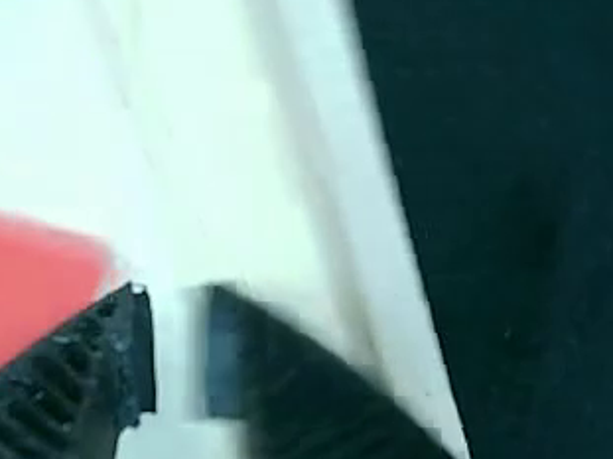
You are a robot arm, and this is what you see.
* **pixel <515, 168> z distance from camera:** 16 centimeters
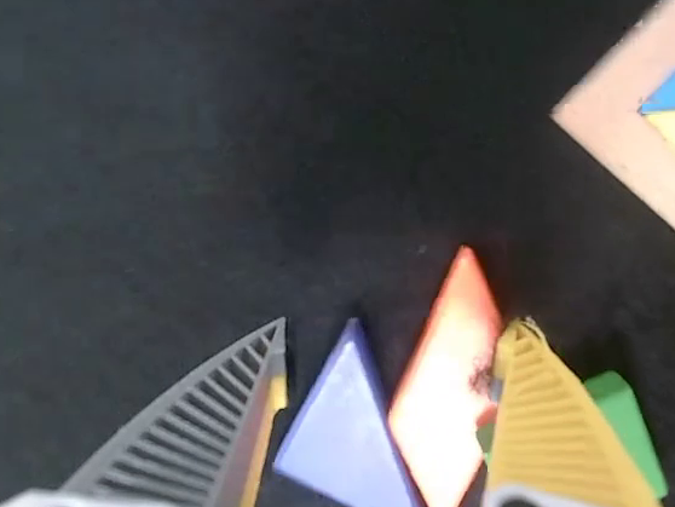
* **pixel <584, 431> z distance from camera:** 9 centimeters
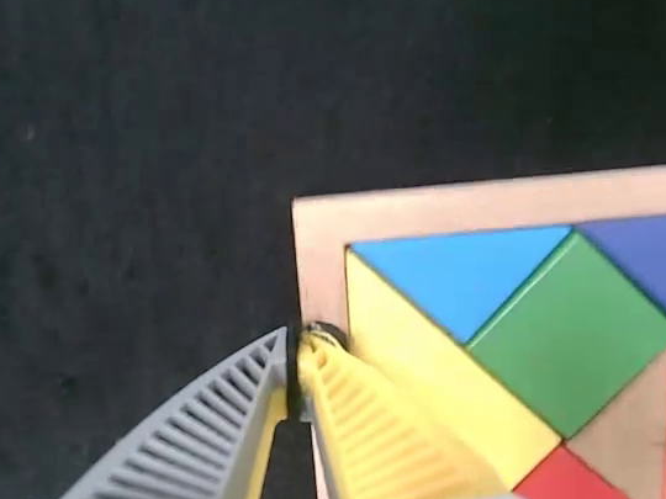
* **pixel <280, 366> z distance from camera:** 12 centimeters
